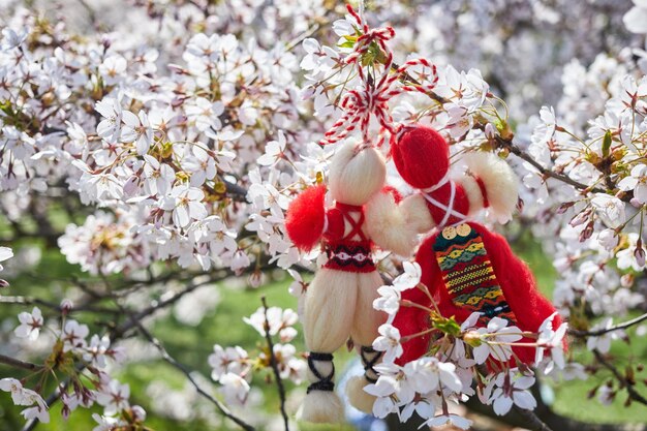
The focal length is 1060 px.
depth reading for the braided red and white string at (376, 89) (centimeters) ... 67.1
depth reading for the blossom cluster at (456, 362) (centimeters) ... 65.2
depth reading for the thin twig at (542, 168) (centimeters) ... 69.9
depth reading for the doll leg at (327, 340) (centimeters) ... 68.7
